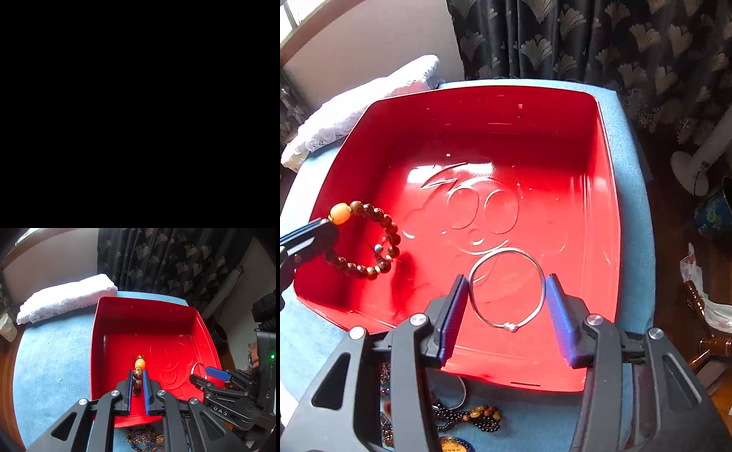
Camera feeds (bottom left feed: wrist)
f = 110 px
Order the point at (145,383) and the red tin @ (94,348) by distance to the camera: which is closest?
the point at (145,383)

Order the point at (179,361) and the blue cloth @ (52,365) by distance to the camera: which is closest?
the blue cloth @ (52,365)

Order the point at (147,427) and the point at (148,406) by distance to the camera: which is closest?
the point at (148,406)

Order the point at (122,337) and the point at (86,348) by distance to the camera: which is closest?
the point at (86,348)

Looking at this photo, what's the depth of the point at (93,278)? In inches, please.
11.1 inches

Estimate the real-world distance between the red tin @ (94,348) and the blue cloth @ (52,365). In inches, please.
4.8 inches

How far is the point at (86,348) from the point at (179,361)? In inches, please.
8.5 inches

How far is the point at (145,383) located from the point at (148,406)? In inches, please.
1.1 inches

